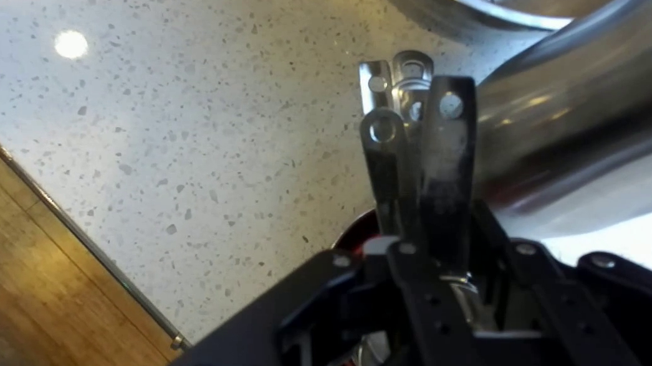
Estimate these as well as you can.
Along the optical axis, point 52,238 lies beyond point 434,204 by 97 centimetres.
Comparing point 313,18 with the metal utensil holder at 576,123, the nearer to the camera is the metal utensil holder at 576,123.
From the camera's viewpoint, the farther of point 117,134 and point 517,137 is point 117,134.
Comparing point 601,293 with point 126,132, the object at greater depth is point 126,132.
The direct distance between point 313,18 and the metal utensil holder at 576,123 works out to 17 centimetres.
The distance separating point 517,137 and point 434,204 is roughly 4 centimetres.
